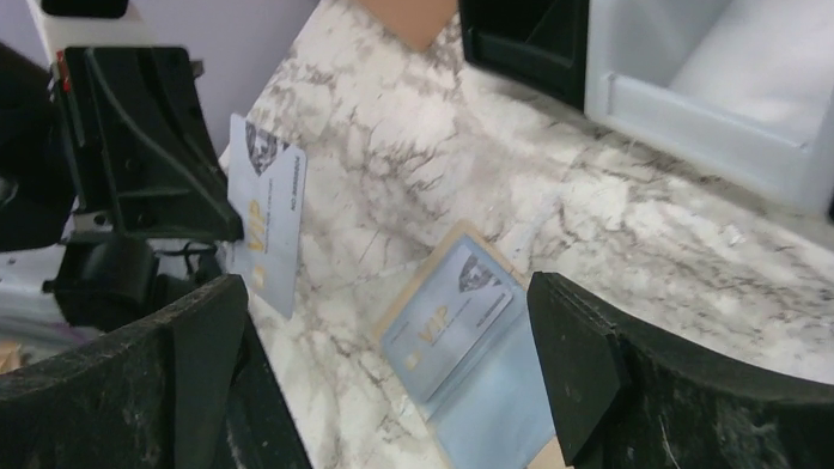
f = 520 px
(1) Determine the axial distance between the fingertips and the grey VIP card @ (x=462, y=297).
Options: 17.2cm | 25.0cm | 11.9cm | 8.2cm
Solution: 8.2cm
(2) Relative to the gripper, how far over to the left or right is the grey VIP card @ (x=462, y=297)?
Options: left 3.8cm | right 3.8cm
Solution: right 3.8cm
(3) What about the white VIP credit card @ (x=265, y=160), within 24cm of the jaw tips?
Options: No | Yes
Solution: Yes
